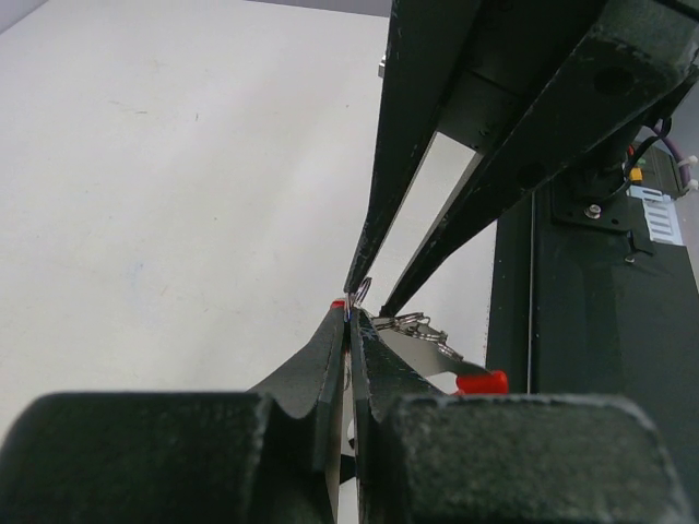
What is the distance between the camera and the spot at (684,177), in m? It's roughly 0.430 m from the lens.
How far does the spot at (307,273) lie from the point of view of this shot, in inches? About 14.5 in.
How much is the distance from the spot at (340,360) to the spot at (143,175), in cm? My estimate is 41.2 cm.
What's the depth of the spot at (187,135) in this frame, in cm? About 47.0 cm from the camera.
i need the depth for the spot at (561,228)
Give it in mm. Roughly 395 mm from the viewpoint.
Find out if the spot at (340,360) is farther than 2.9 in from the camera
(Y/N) Y
